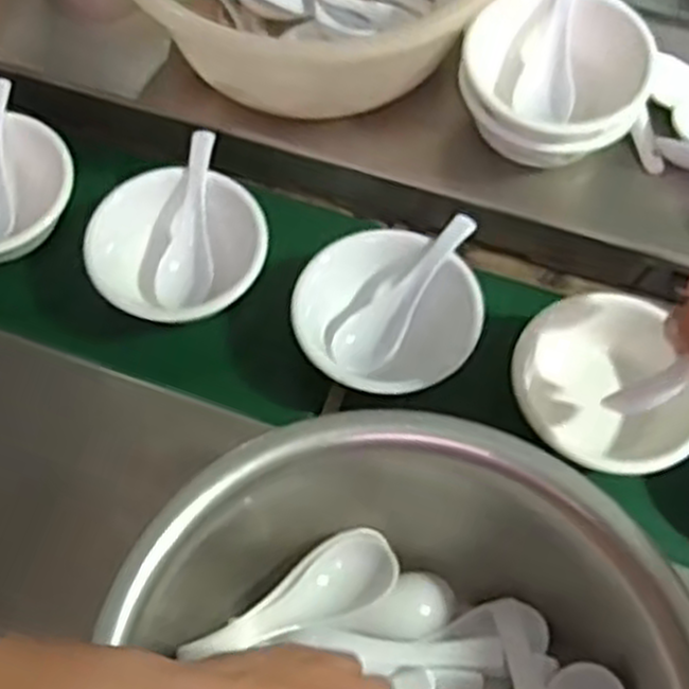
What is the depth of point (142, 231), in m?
0.53
